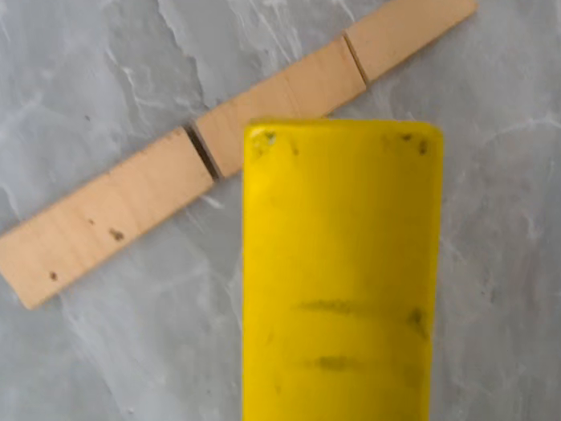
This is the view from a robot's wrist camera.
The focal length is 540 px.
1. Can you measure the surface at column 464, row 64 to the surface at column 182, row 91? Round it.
15cm.
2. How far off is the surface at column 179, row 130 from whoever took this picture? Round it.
21cm.
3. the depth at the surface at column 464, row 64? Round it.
27cm.
